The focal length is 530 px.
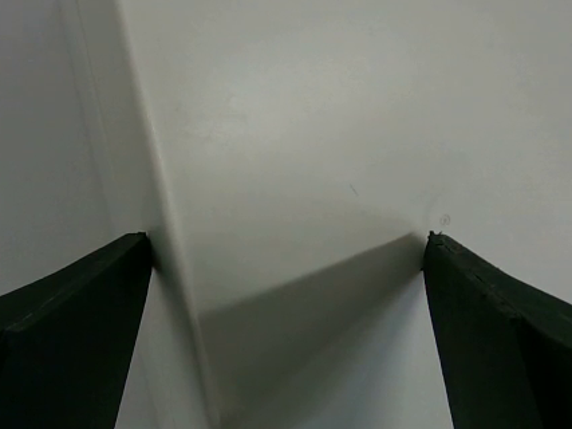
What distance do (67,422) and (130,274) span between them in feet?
0.135

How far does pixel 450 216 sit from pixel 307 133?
0.051 meters

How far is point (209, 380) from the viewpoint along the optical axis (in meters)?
0.131

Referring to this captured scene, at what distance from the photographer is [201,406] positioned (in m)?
0.137

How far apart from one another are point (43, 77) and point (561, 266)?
22.9 cm

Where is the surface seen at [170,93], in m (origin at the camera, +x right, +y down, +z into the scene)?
(-0.026, -0.028, 0.119)

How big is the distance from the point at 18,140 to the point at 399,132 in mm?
184

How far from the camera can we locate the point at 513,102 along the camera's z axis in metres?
0.153

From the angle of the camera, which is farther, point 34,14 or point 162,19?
point 34,14

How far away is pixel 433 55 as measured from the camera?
0.459 ft

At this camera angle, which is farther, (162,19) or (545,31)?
(545,31)

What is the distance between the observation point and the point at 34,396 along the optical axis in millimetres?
92

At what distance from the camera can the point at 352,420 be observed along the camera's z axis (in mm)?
147

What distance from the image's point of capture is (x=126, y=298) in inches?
5.27

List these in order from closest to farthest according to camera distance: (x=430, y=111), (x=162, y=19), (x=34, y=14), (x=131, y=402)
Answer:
(x=162, y=19), (x=430, y=111), (x=34, y=14), (x=131, y=402)

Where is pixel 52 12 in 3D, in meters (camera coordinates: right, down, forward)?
(-0.108, -0.093, 0.240)

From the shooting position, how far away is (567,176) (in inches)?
6.49

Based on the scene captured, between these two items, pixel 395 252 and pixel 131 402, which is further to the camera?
pixel 131 402

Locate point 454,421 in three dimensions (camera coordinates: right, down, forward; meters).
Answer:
(0.039, 0.048, 0.122)

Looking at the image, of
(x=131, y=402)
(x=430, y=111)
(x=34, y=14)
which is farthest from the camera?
(x=131, y=402)

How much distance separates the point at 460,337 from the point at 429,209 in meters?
0.042

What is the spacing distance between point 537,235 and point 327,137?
79mm

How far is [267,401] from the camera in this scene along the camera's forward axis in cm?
13.7
